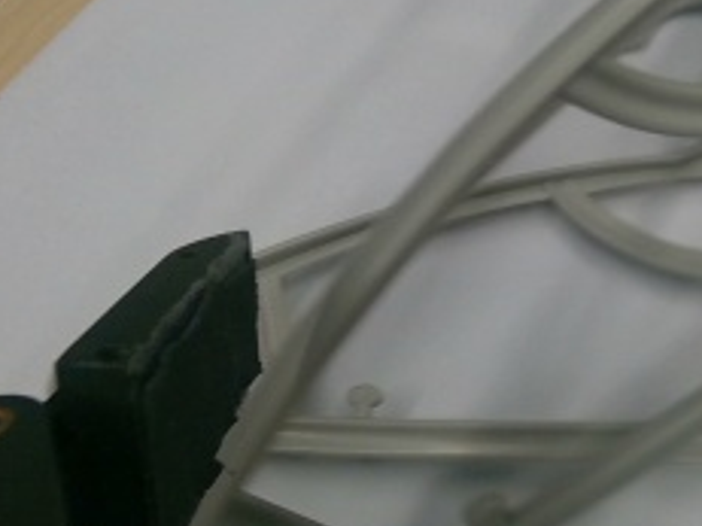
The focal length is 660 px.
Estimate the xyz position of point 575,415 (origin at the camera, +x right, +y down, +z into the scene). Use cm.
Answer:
(6.5, 4.4, 18.7)

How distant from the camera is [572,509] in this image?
0.578ft

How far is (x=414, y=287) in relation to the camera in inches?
8.59

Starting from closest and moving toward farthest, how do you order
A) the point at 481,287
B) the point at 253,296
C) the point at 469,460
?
the point at 253,296 < the point at 469,460 < the point at 481,287

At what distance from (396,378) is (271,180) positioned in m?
0.09

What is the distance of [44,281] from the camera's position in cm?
25.8

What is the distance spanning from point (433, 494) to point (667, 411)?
0.07 metres

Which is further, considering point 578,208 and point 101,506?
point 578,208

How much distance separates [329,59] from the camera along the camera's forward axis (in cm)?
27.7

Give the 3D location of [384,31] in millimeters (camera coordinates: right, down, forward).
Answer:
(15, -99, 277)

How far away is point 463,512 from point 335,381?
55 millimetres

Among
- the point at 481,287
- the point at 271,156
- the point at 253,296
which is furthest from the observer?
the point at 271,156

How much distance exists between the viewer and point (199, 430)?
83 millimetres

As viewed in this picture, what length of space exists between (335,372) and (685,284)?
0.371 feet

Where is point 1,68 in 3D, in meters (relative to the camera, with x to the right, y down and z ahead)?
(-0.180, -0.102, 0.361)

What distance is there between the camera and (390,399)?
0.20m

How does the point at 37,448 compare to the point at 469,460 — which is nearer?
the point at 37,448

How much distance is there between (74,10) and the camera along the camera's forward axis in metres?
0.37

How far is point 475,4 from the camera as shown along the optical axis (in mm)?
271

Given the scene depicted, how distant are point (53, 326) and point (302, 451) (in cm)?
10.6

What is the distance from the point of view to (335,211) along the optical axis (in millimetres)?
240

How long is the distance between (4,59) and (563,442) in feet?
1.12

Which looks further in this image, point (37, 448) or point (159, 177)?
point (159, 177)
